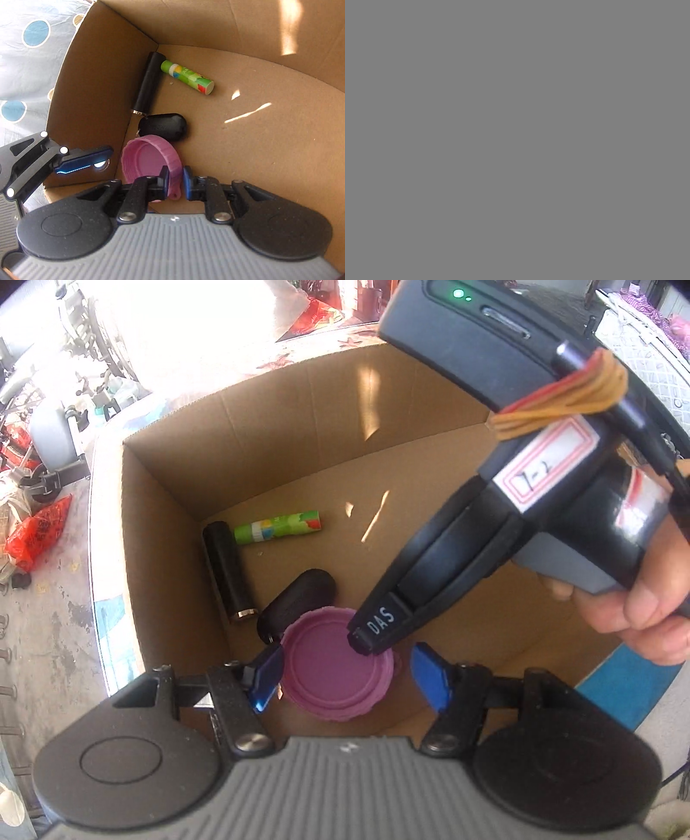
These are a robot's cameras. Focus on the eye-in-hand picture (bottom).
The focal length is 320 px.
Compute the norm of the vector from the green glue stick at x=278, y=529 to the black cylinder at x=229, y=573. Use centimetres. About 5 cm.
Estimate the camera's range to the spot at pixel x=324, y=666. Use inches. About 6 in.
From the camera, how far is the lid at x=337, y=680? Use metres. About 0.15 m.
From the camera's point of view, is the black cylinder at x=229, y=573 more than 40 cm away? No.
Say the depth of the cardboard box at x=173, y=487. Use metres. About 0.21 m.
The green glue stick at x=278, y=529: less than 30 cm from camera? Yes.
